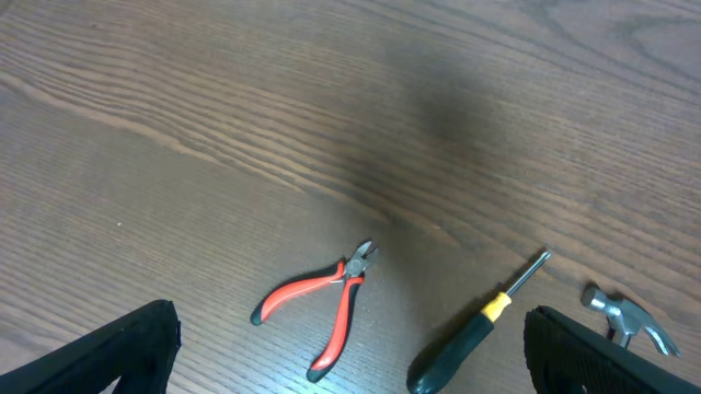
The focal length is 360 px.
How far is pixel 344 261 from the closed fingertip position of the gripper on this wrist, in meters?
0.192

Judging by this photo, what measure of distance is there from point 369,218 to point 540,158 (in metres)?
0.157

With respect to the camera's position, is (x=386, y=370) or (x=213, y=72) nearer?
(x=386, y=370)

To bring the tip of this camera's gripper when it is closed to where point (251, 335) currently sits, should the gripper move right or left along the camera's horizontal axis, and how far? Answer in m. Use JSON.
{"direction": "left", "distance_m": 0.078}

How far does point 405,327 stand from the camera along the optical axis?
27.2cm

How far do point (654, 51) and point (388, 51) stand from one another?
0.814 ft

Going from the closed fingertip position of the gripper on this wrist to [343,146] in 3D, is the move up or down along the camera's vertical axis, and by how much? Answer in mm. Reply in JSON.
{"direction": "up", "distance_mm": 79}

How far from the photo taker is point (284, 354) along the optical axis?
0.269 m

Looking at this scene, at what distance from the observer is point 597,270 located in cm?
27.8

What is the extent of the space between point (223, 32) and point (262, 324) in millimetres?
279

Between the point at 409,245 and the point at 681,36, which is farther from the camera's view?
the point at 681,36

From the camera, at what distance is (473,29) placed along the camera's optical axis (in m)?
0.342

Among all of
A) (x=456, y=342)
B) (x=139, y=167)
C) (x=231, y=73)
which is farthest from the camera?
(x=231, y=73)

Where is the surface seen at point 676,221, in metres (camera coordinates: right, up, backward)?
(0.263, -0.020, -0.287)

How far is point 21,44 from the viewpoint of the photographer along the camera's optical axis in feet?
1.157

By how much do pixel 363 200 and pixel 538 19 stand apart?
0.250 meters

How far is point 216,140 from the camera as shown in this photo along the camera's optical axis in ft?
1.045

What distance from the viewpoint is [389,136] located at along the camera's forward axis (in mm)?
315

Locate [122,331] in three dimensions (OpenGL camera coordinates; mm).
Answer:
(-49, -28, -74)

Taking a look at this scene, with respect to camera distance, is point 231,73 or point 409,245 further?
point 231,73

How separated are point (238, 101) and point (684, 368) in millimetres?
415

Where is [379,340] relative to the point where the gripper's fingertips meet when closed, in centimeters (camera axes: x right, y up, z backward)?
(2.1, -7.5, -17.5)

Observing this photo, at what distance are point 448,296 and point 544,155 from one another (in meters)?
0.148

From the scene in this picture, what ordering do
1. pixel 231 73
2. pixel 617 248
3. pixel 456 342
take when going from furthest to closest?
pixel 231 73, pixel 617 248, pixel 456 342

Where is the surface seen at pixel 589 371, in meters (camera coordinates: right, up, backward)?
(0.047, -0.035, -0.070)

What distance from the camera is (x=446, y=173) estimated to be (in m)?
0.304

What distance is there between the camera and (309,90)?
330mm
